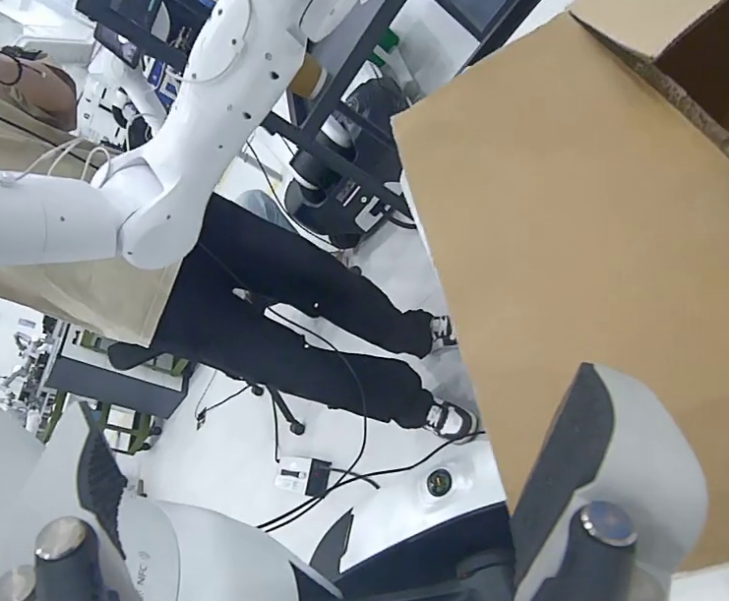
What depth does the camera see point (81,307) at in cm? Its depth is about 80.5 centimeters.
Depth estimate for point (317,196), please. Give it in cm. 169.9 centimeters, roughly.
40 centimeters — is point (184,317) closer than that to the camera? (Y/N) N
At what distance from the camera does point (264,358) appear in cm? Maybe 102.6 centimeters.
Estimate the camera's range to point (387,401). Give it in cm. Roughly 118.1 centimeters from the viewpoint.
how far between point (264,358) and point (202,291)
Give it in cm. ~20.6 centimeters
